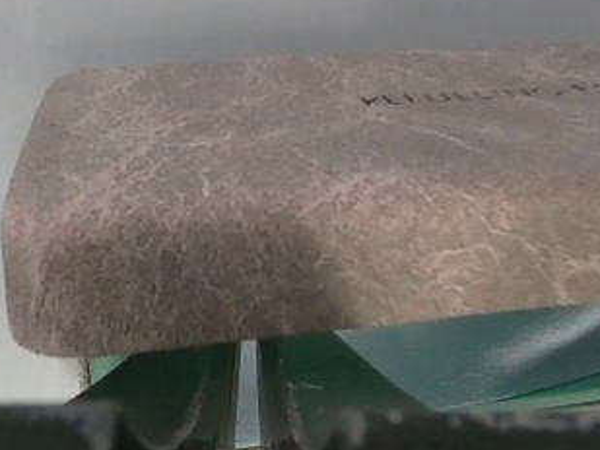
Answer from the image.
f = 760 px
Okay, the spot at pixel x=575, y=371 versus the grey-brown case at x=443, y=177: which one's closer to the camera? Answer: Looks like the grey-brown case at x=443, y=177.
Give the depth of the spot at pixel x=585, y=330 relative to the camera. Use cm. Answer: Maybe 18.0 centimeters.
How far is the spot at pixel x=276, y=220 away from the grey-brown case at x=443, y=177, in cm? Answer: Around 2.0 centimeters, point to point.
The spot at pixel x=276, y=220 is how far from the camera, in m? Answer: 0.080 meters or so.
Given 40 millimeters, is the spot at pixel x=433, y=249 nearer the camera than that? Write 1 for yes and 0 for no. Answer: 0
